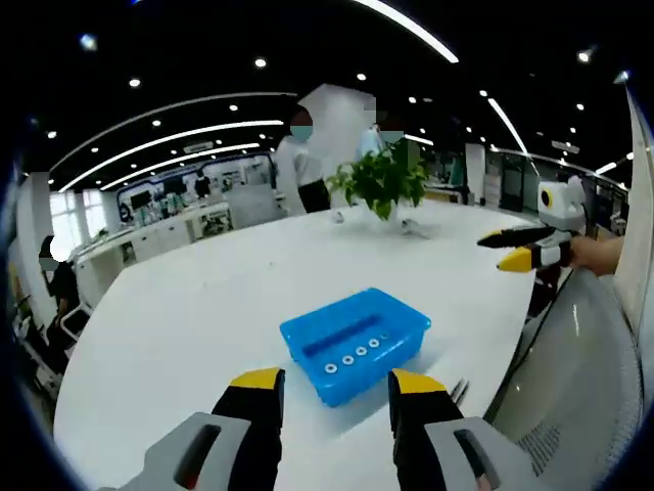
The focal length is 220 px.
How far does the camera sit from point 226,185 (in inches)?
175.27

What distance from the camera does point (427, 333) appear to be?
0.31 m

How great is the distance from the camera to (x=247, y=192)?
66.27 inches

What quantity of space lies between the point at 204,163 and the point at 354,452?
19.105ft

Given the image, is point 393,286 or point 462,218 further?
point 462,218

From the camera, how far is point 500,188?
12.761 feet

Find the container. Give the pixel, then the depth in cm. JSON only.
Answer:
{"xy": [353, 343], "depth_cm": 30.2}

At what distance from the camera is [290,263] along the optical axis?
0.59 meters

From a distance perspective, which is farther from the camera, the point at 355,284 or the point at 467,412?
the point at 355,284

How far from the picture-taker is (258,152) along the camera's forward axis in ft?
15.04

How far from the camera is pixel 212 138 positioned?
154.63 inches

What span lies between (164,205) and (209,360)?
5665mm

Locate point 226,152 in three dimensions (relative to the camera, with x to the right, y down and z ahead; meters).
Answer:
(-2.799, -2.815, 4.243)

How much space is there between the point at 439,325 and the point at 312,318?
20.8 centimetres

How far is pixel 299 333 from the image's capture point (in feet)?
0.94

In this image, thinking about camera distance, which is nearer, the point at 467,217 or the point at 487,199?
the point at 467,217

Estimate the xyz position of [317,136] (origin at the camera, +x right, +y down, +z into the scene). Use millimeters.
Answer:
(-362, -2099, 3004)

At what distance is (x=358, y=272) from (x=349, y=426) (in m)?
0.37
